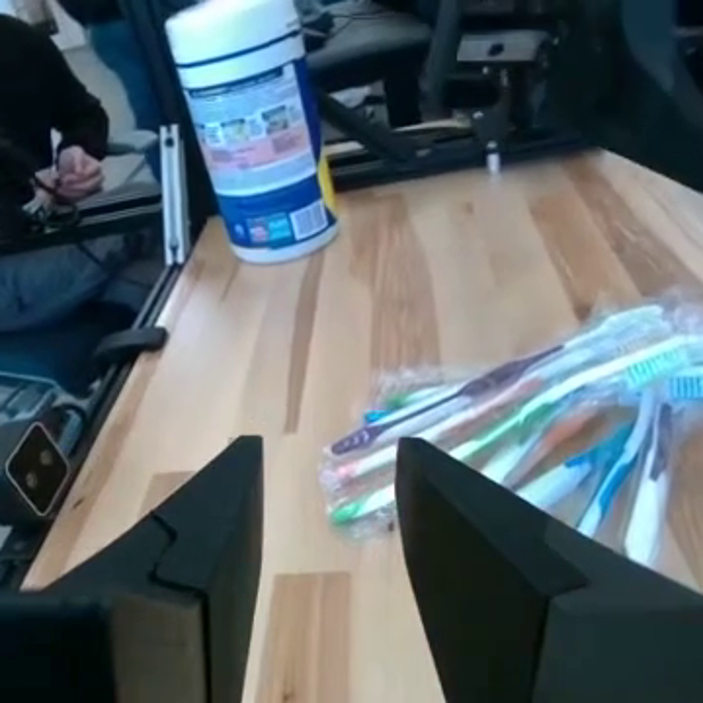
Q1. With depth held fixed, what translation aligns the gripper with the toothbrush located at 649,508?
A1. Right: 5.8 inches, down: 3.8 inches.

Q2. After a 3.8 inches push forward along its pointing axis, is the end effector still shy of the toothbrush located at 649,508? Reply YES or NO.
A2. YES.

